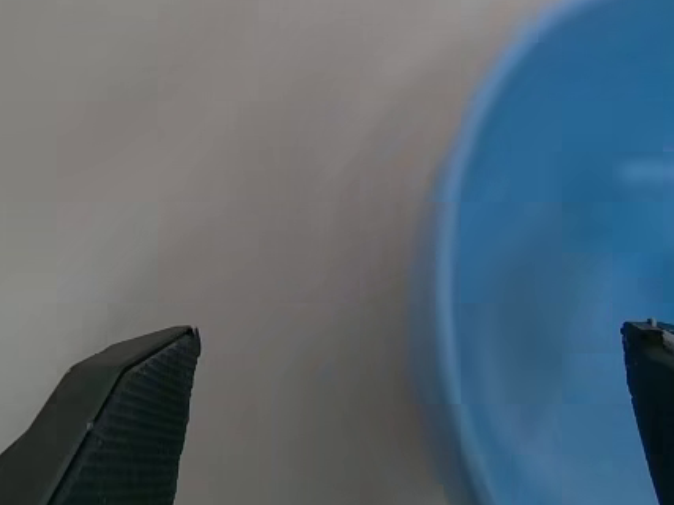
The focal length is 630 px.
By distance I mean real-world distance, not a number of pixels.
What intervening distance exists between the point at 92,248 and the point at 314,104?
0.065 metres

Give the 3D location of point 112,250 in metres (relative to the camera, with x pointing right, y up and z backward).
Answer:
(-0.049, 0.000, -0.138)

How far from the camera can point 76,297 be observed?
134mm

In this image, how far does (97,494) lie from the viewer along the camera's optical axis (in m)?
0.065

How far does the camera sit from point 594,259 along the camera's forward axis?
0.154 metres

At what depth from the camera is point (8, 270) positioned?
0.132 metres

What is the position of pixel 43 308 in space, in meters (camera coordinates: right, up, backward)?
(-0.062, -0.012, -0.132)

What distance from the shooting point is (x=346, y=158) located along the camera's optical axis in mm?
159

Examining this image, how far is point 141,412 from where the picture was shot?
7.7cm

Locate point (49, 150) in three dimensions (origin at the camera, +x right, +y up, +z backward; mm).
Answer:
(-64, 23, -141)

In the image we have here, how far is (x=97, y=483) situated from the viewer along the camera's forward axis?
6.5cm

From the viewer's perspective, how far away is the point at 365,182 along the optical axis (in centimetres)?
15.7

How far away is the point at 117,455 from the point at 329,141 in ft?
0.345

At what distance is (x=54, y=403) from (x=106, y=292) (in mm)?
68

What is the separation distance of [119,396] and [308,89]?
0.358ft

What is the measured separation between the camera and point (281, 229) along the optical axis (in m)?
0.149

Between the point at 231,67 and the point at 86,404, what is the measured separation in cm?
10.9

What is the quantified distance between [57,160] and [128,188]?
0.054 ft
